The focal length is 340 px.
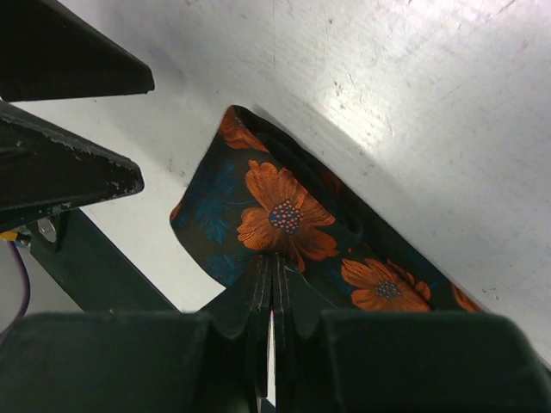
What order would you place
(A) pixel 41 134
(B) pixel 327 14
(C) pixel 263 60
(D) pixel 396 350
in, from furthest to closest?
(C) pixel 263 60 > (B) pixel 327 14 > (A) pixel 41 134 > (D) pixel 396 350

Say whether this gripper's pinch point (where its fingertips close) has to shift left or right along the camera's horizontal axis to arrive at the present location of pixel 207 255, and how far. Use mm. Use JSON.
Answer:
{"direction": "left", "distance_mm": 27}

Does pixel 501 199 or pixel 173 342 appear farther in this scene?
pixel 501 199

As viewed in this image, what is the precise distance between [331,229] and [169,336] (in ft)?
0.38

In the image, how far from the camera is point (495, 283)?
15.3 centimetres

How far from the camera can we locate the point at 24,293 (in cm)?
41.7

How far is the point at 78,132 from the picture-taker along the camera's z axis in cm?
27.1

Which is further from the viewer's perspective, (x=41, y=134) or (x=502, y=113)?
(x=502, y=113)

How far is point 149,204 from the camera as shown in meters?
0.26

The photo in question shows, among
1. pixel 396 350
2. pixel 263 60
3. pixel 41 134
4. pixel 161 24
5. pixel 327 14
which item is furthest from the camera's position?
pixel 161 24

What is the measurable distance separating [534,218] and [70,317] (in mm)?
163

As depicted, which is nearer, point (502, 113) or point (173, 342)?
point (173, 342)

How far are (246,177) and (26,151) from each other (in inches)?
3.00

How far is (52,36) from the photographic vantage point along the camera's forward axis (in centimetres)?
15.7

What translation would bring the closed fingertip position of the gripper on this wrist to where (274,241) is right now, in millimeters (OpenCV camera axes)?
(3, -4, -8)

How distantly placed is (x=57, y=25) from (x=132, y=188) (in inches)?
3.80

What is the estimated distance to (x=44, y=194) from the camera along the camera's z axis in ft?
0.36

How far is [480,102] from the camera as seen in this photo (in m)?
0.13

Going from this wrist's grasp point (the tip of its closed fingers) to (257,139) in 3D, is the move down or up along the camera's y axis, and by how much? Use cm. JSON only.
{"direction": "up", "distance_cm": 4.7}

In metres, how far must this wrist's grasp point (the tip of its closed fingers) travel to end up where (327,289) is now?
0.05

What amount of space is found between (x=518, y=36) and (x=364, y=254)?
4.11 inches

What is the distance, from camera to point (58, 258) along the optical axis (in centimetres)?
36.6

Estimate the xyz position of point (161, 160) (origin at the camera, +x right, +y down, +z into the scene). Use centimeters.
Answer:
(-7.8, -3.1, 23.4)

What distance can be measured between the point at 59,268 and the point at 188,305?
194 millimetres

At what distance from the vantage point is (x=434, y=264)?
164 millimetres

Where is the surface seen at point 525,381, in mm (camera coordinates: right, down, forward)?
(21, 15, 28)

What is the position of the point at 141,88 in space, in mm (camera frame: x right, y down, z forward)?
(-71, -63, 182)
